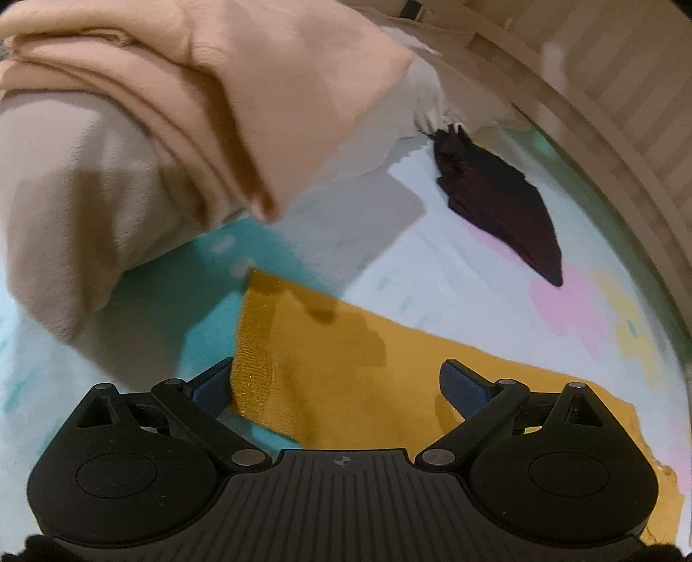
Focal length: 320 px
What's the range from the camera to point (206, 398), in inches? roughly 3.9 inches
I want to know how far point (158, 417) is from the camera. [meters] roughly 0.080 meters
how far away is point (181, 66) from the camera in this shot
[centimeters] roughly 8.2 centimeters
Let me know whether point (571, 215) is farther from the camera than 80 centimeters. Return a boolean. false
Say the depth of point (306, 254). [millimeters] roughly 201 millimeters
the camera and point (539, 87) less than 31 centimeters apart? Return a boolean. false
